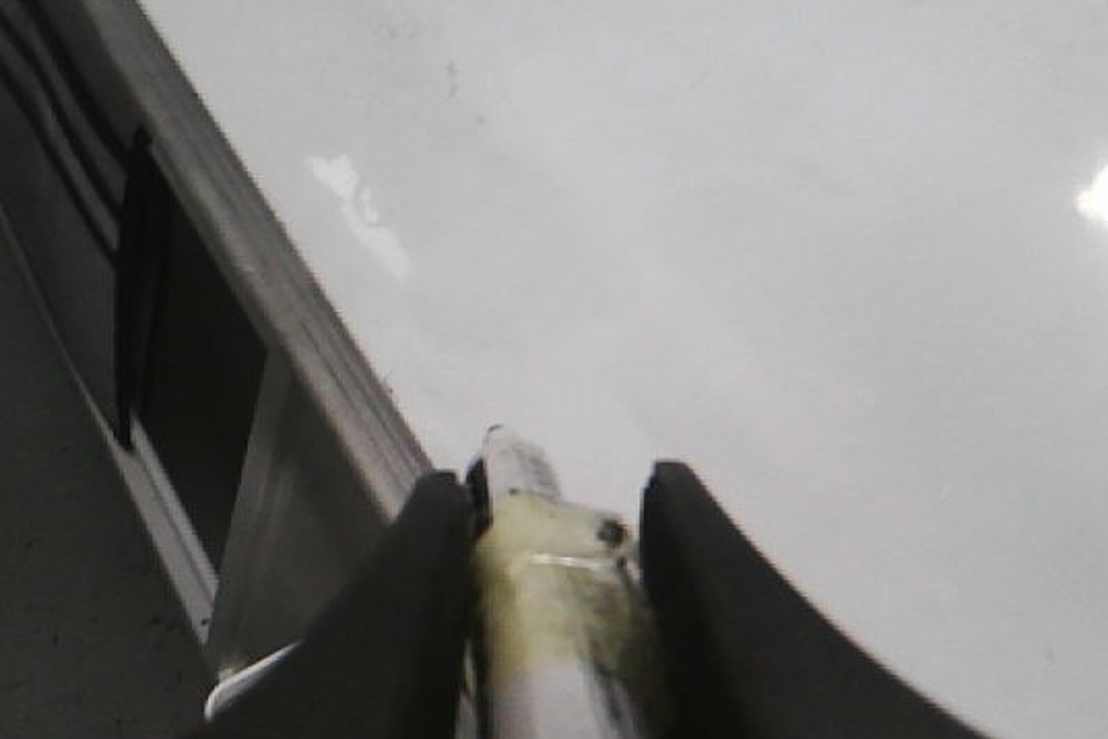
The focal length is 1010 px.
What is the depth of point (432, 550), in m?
0.09
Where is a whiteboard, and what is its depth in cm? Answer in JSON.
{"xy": [752, 164], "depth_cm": 27.8}
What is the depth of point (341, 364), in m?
0.29
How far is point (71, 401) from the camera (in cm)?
113.7
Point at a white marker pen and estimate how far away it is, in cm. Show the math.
Position in the image: (556, 620)
Opposite edges: (479, 609), (644, 601)
Apparent size = sqrt((644 - 479)^2 + (609 - 601)^2) = 165 px
Physical size: about 1.6 cm
Depth = focal length * physical size / apparent size = 1010 * 1.6 / 165 = 9.8 cm
